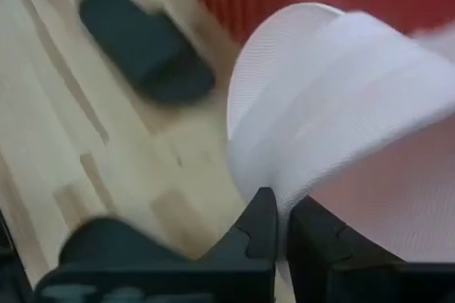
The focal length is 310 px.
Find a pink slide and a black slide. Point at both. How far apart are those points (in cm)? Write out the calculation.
Pink slide: at (374, 127), depth ≈ 8.9 cm
Black slide: at (147, 47), depth ≈ 38.6 cm
Gap in the image plane ≈ 19.9 cm
Depth gap = 38.6 − 8.9 = 29.7 cm
Straight-line distance = √(gap in the image plane² + depth gap²) = √(19.9² + 29.7²) = 35.8 cm
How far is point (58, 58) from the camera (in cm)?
43.9
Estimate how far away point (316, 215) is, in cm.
8.1
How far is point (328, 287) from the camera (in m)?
0.061
